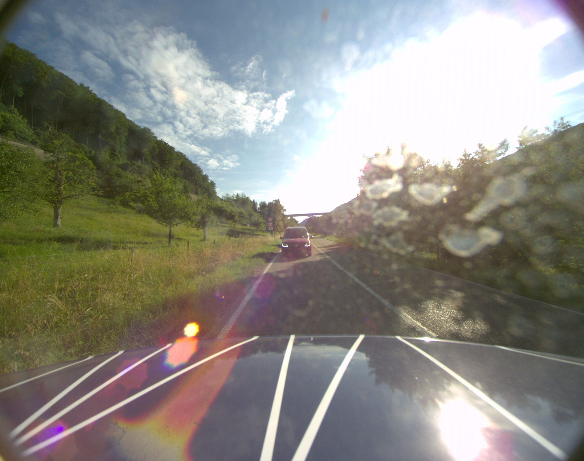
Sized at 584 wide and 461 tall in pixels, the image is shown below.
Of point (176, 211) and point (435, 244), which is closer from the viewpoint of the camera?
point (435, 244)

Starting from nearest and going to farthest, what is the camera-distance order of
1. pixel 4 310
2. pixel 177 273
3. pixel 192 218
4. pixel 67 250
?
1. pixel 4 310
2. pixel 177 273
3. pixel 67 250
4. pixel 192 218

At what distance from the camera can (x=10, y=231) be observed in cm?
1060

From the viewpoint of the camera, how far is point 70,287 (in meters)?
4.61

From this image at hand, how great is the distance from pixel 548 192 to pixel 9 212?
18.4 metres

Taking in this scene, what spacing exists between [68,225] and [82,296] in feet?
60.4

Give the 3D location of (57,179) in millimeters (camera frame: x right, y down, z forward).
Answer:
(-16910, -3792, 14689)

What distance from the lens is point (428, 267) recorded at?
25.7 feet

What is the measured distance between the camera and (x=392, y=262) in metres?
9.84

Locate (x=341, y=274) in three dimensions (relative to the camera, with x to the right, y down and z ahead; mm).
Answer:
(1772, 1529, 7448)

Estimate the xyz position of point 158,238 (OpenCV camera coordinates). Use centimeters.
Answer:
(-1254, 54, 1903)

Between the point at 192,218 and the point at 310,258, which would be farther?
the point at 192,218

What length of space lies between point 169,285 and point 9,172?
760cm

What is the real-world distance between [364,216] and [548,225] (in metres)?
10.7

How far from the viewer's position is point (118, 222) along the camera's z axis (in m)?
23.4

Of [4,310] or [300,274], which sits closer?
[4,310]

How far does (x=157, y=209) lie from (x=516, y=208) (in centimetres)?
1839

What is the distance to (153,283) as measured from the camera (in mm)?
5238

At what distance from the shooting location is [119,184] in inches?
1633

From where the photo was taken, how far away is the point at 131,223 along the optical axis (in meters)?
23.6

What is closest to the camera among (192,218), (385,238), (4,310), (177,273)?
(4,310)

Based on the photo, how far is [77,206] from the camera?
29118 millimetres

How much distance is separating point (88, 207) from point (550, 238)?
45.4 metres
